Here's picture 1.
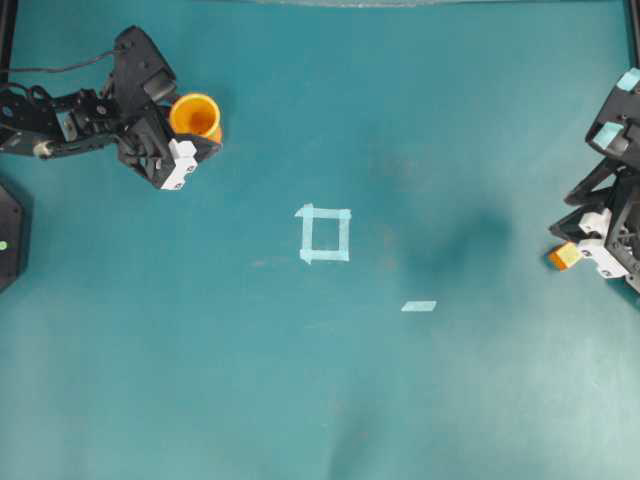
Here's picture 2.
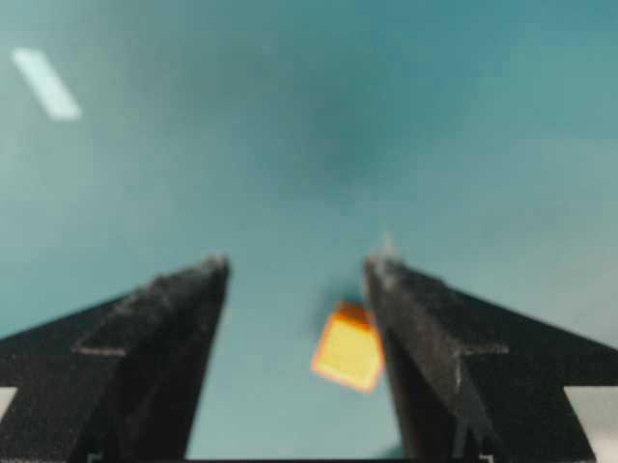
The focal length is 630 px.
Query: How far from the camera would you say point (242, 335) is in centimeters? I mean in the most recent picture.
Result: 30.3 cm.
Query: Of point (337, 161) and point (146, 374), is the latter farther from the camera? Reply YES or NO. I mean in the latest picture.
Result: NO.
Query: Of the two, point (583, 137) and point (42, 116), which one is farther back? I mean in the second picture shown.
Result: Point (42, 116).
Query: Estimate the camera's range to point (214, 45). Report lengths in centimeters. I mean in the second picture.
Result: 28.1 cm.
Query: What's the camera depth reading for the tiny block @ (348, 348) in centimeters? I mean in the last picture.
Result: 28.0 cm.
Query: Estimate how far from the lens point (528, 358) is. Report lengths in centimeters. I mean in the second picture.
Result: 8.3 cm.
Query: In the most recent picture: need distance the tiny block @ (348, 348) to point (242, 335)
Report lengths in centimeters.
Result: 5.4 cm.
